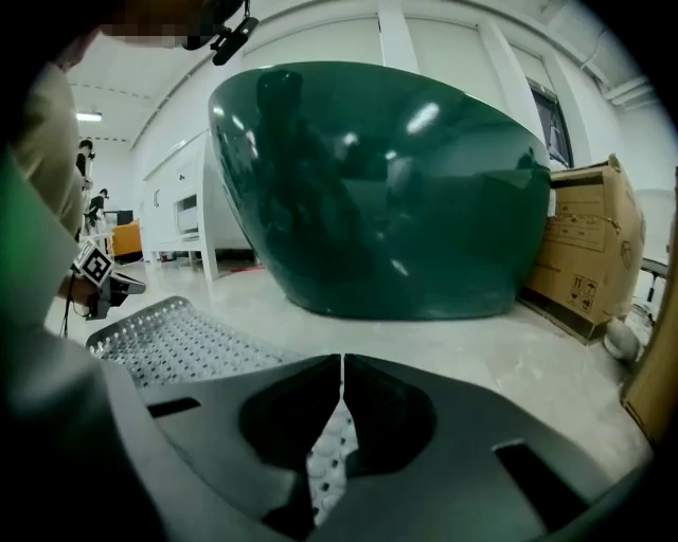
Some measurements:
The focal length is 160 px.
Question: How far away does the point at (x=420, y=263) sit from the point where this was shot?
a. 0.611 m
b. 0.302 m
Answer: b

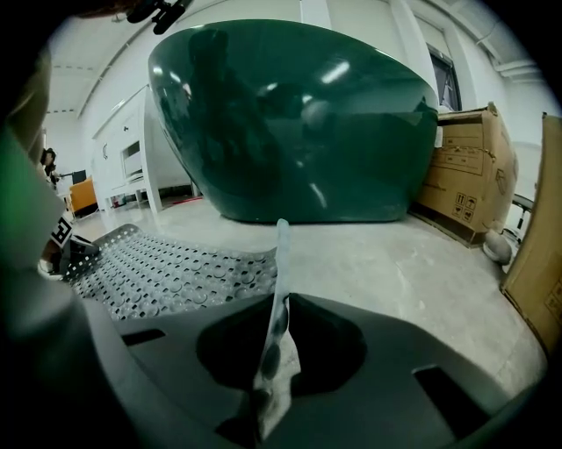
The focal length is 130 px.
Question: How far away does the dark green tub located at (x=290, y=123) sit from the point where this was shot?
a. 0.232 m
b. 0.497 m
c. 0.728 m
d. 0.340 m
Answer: a

